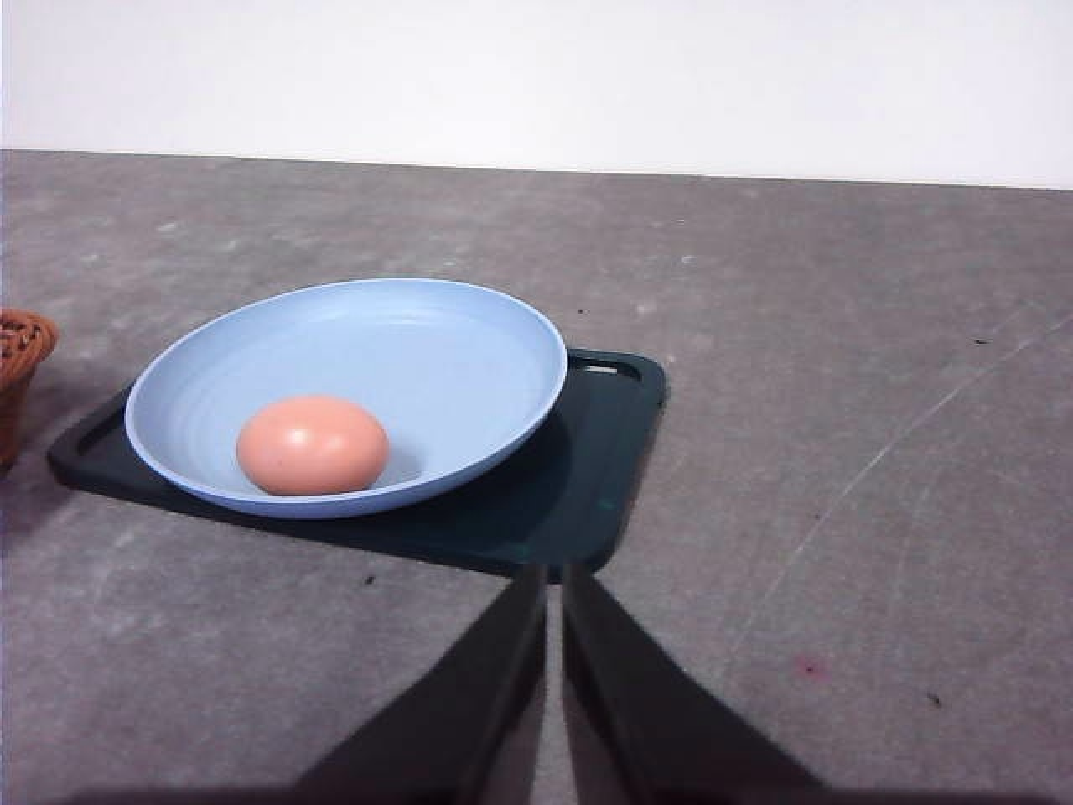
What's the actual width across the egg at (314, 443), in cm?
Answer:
4.1 cm
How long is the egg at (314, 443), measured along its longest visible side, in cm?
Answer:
5.9 cm
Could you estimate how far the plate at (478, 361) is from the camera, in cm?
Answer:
39.8 cm
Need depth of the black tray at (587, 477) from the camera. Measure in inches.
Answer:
12.9 in
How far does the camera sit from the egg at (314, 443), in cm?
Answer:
28.8 cm
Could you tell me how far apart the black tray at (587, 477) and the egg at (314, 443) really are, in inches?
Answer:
4.5 in
